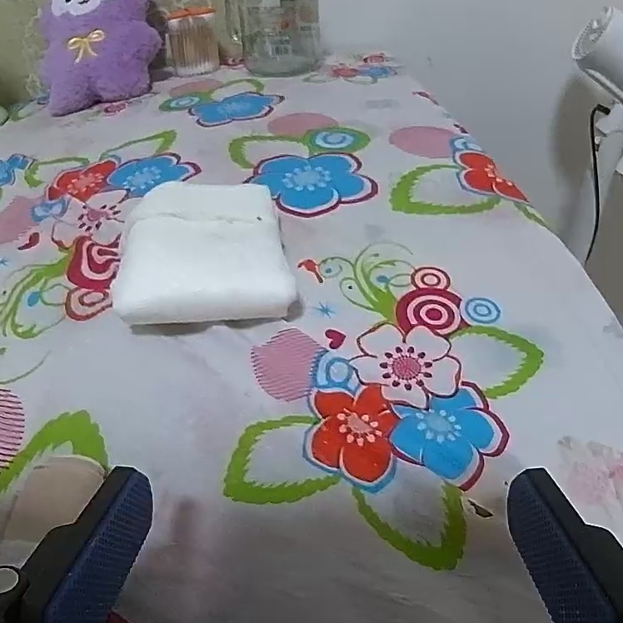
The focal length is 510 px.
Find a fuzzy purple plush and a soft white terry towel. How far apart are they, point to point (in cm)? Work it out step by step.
Fuzzy purple plush: at (93, 19), depth ≈ 43.5 cm
Soft white terry towel: at (205, 256), depth ≈ 20.2 cm
Difference in the image plane ≈ 37.2 cm
Depth difference = 43.5 - 20.2 = 23.3 cm
Total distance = √(difference in the image plane² + depth difference²) = √(37.2² + 23.3²) = 43.9 cm
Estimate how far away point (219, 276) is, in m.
0.195
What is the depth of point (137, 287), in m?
0.188
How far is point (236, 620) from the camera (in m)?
0.121
